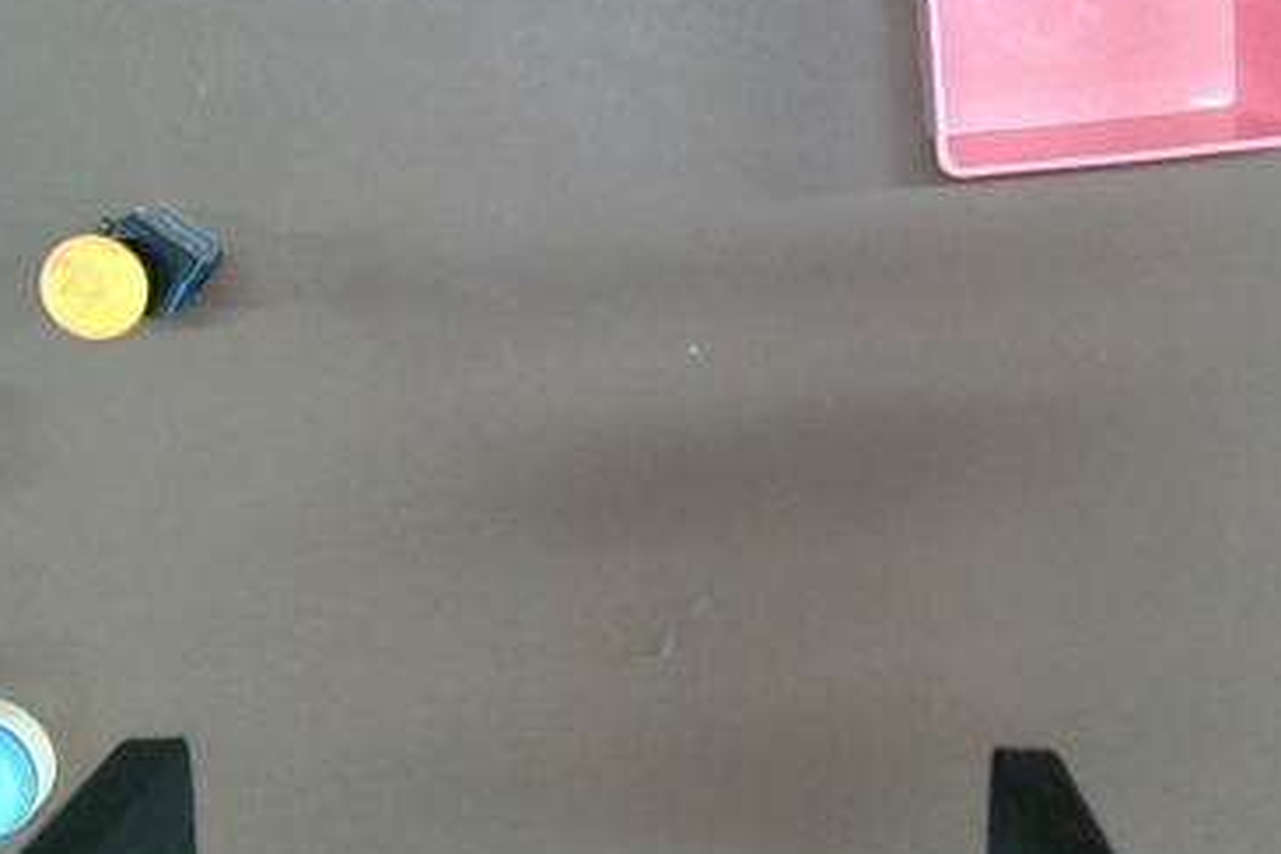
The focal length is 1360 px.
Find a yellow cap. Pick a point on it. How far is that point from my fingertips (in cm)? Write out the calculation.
Where the fingertips would meet: at (605, 782), depth ≈ 16.4 cm
Yellow cap: at (92, 274), depth ≈ 49.2 cm
Forward = object depth - fingertip depth = 49.2 - 16.4 = 32.8 cm
Right of the fingertips ≈ -20.9 cm
Down from the fingertips ≈ -6.5 cm
Distance = sqrt(forward^2 + right^2 + down^2) = sqrt(32.8^2 + (-20.9)^2 + (-6.5)^2) = 39.4 cm
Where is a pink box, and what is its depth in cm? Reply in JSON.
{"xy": [1125, 5], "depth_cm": 55.1}
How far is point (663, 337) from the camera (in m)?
0.575
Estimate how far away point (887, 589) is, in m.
0.595
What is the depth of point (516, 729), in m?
0.607
